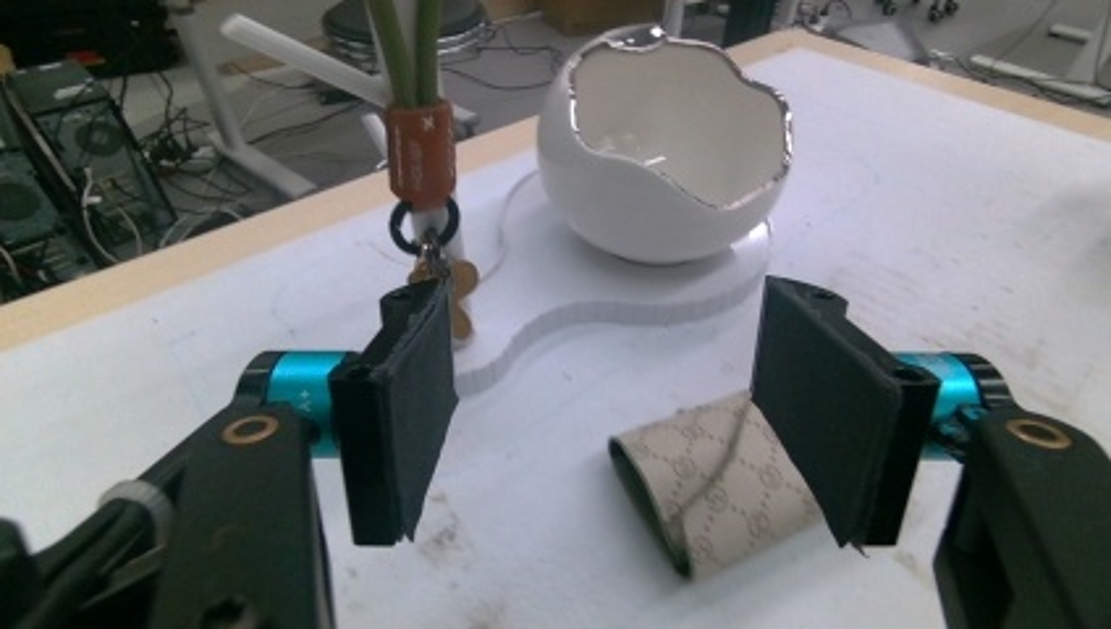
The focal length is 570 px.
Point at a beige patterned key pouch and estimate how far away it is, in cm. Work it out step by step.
Pixel: (711, 478)
Opposite edges: (679, 413), (750, 554)
Size in pixels = √((750 - 679)² + (554 - 413)²) = 158 px
True size ≈ 5.9 cm
Distance from the camera = focal length × true size / size in pixels = 570 × 5.9 / 158 = 21.3 cm
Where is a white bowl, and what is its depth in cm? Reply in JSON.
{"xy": [664, 132], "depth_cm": 35.1}
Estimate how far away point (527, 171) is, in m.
0.41
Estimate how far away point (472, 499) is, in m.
0.23
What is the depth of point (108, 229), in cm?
127.2
